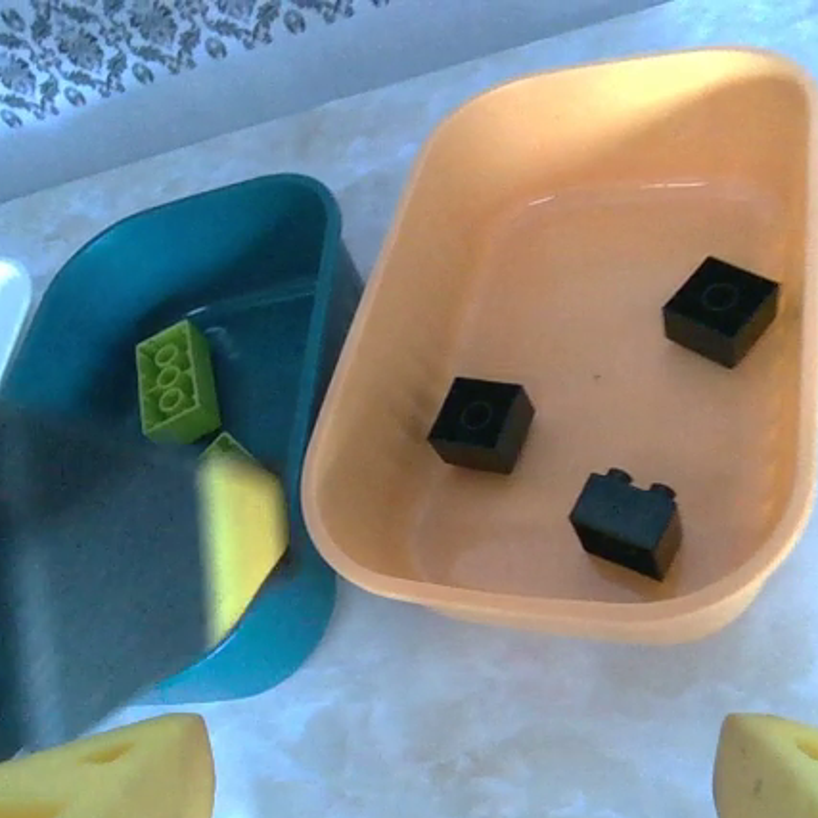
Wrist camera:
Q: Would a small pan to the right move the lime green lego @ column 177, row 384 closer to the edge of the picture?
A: Yes.
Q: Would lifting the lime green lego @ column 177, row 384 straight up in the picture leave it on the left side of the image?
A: Yes.
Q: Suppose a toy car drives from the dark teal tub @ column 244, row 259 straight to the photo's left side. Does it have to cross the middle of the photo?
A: No.
